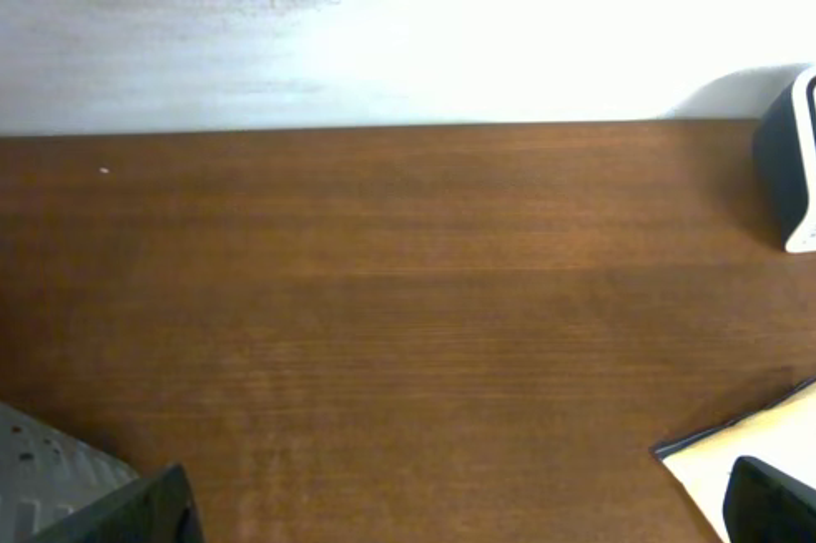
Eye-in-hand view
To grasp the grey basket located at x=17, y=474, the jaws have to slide left.
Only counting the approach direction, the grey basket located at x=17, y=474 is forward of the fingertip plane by 9 cm.
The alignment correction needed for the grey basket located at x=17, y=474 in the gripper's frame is 18 cm to the left and 9 cm down.
